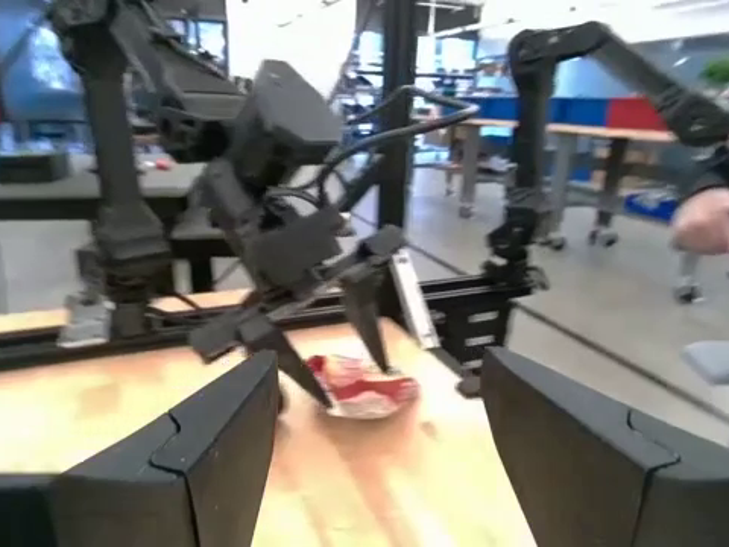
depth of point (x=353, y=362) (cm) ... 49
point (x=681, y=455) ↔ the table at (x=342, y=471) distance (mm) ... 398
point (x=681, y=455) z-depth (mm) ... 63
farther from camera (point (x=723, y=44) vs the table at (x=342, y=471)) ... point (x=723, y=44)
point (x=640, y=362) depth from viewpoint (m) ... 2.38
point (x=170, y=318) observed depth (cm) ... 65
